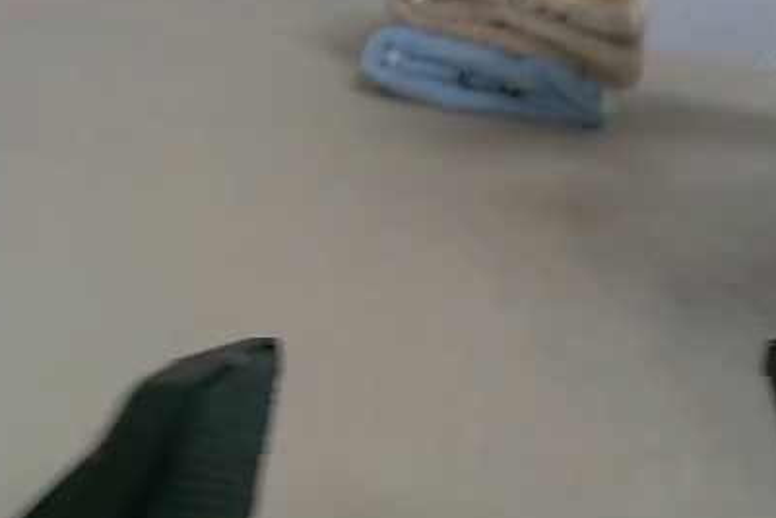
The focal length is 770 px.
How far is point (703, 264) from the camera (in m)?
0.319
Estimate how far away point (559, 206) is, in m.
0.352
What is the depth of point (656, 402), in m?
0.235
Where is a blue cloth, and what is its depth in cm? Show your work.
Position in the image: (485, 74)
Endpoints: (364, 53), (605, 106)
Apparent size = √((605 - 364)² + (106 - 53)²) = 247 px
Physical size ≈ 14.1 cm
Depth = focal length · physical size / apparent size = 770 · 14.1 / 247 = 44.0 cm
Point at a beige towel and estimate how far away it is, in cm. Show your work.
Position in the image: (507, 12)
Endpoints: (389, 7), (640, 47)
Apparent size = √((640 - 389)² + (47 - 7)²) = 254 px
Physical size ≈ 14.1 cm
Depth = focal length · physical size / apparent size = 770 · 14.1 / 254 = 42.7 cm
